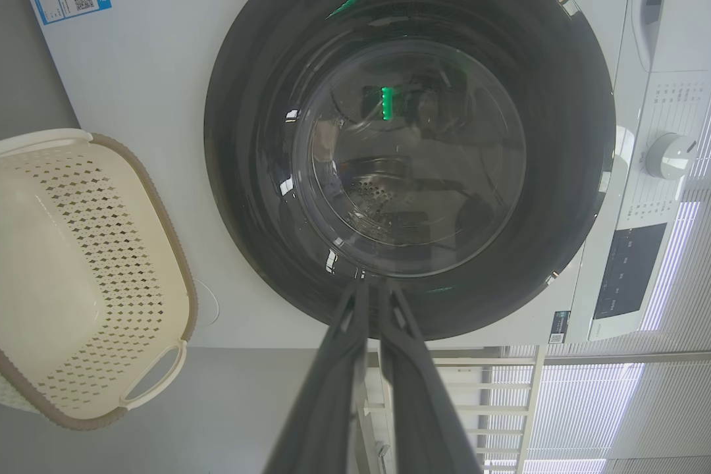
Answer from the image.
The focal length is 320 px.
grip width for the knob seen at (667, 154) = 5.5 cm
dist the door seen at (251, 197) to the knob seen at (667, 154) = 51.2 cm
